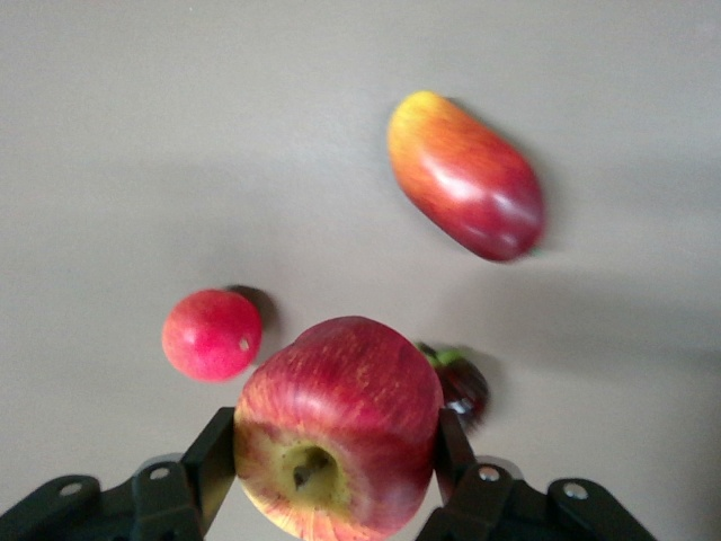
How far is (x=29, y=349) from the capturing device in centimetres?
52.3

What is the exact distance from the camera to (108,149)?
1.333 ft

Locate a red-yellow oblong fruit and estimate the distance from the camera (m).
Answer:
(465, 175), 0.246 m

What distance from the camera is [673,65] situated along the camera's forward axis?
245 mm

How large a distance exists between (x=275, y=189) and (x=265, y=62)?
9.6cm

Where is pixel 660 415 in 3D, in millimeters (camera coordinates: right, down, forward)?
(199, 94, 290)

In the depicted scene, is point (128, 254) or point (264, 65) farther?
point (128, 254)

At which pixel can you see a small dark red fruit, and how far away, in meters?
(464, 386), 0.291 meters

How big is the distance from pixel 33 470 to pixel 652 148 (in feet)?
2.540

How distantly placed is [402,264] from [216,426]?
21.2 cm

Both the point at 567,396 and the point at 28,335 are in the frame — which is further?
the point at 28,335

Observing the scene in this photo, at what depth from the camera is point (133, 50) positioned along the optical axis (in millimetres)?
371

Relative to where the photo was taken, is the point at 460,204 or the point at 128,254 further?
the point at 128,254

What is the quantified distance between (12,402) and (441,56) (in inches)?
25.76

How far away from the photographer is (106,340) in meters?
0.471

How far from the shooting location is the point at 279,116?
1.104 ft

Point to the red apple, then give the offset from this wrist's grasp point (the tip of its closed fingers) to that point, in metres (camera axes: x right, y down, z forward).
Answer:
(338, 440), offset (0.003, -0.016, -0.043)

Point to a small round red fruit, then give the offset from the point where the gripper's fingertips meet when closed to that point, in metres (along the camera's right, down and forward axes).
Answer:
(211, 335), offset (-0.107, -0.016, 0.170)

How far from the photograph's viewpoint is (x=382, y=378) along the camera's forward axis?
0.424ft

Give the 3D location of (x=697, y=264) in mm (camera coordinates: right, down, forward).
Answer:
(203, -7, 263)

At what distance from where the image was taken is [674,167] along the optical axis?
25.6 cm
